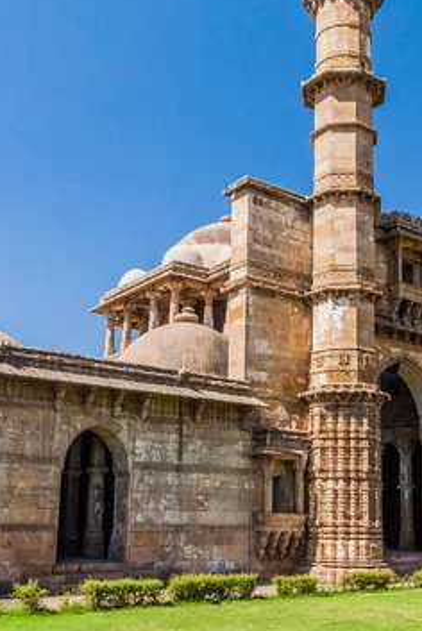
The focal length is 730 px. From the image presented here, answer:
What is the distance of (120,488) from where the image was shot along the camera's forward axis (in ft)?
60.3

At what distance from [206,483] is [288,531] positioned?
3113mm

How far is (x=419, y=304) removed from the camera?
25.4 m

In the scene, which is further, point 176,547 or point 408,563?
point 408,563

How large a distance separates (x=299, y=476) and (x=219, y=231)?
13.9 metres

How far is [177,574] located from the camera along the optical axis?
18356 mm

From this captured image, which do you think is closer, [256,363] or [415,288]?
[256,363]

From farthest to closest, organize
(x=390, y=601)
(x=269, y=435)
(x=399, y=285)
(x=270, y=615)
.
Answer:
(x=399, y=285)
(x=269, y=435)
(x=390, y=601)
(x=270, y=615)

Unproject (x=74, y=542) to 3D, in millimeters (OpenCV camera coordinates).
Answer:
(-3788, 6308, 20237)

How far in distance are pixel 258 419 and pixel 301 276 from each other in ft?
16.1

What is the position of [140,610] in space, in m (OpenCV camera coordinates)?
(-1.42, 5.93, 14.47)

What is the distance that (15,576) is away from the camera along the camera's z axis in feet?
52.4

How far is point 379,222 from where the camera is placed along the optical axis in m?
25.2

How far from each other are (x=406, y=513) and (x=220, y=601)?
41.5 feet

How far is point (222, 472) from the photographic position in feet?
64.7

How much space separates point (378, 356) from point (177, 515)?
895cm

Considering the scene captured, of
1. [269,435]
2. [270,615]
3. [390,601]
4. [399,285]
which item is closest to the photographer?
[270,615]

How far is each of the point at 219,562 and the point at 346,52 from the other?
16295mm

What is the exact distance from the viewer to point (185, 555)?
18685 millimetres

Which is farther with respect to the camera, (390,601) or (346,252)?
(346,252)

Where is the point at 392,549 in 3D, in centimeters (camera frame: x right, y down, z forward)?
(665, 860, 2592)

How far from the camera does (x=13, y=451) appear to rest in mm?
16570

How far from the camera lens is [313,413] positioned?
70.2 ft
